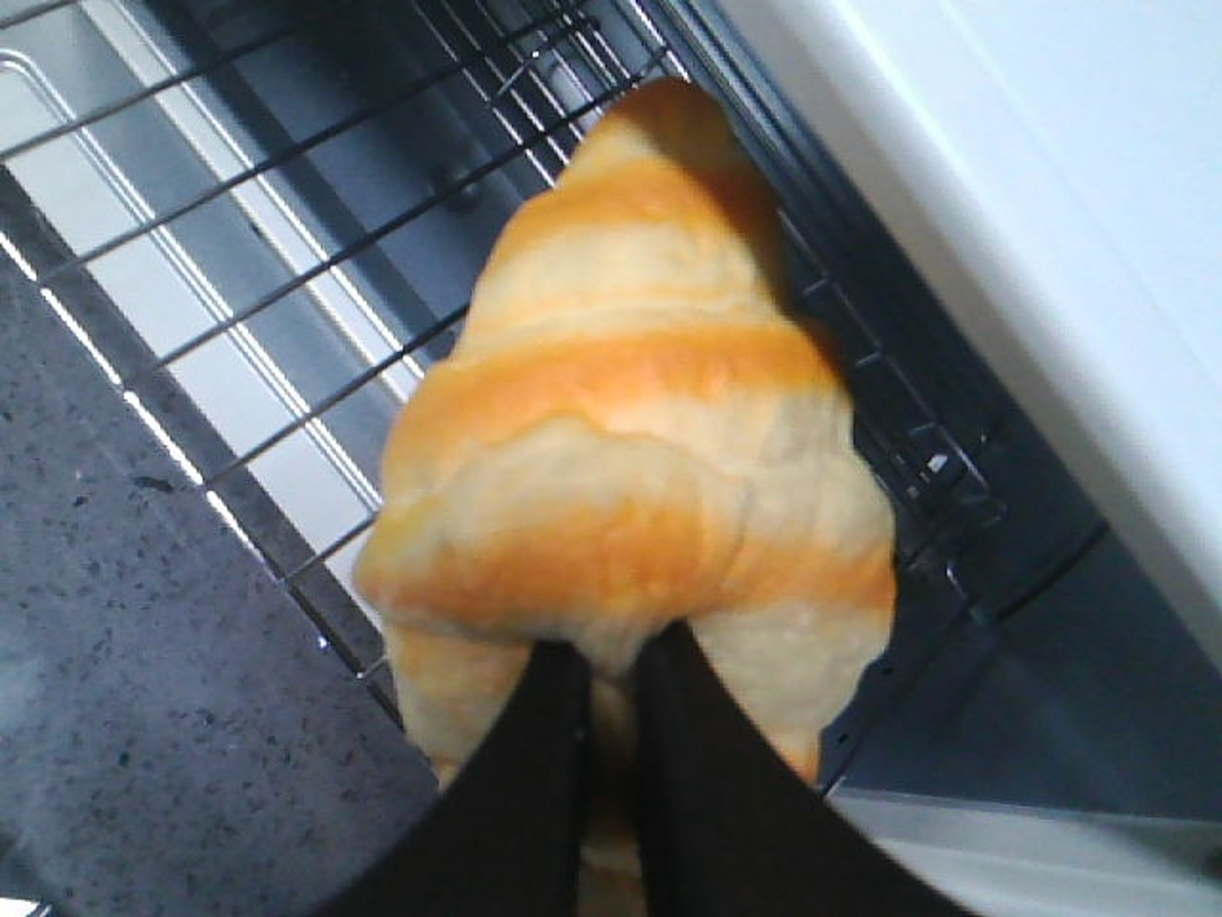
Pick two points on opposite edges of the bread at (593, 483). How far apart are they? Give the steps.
True size ≈ 6.8 cm
Opposite edges: (354, 573), (846, 390)
Size in the image = √((846 - 354)² + (573 - 390)²) = 525 px
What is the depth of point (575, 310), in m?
0.118
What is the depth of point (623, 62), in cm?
29.5
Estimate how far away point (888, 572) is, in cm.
12.4
